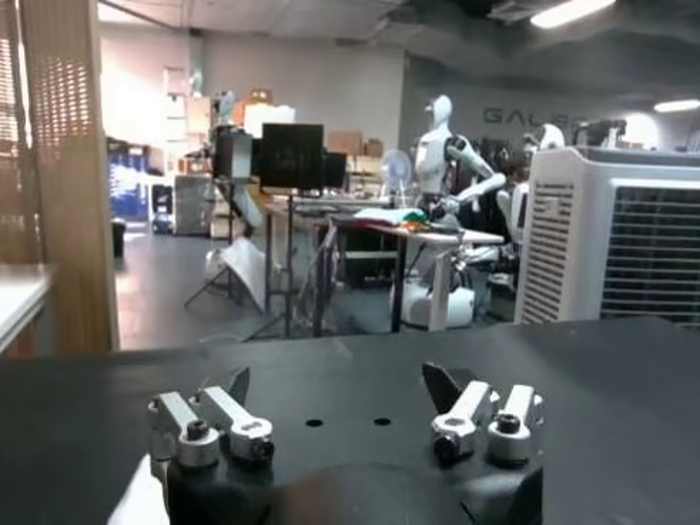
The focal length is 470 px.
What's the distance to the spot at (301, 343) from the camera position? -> around 0.684 m
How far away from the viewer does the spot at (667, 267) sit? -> around 1.430 m
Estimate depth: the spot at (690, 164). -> around 1.428 m
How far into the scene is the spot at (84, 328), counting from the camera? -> around 1.038 m
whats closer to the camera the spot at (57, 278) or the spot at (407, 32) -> the spot at (57, 278)
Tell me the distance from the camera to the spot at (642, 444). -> around 0.494 m
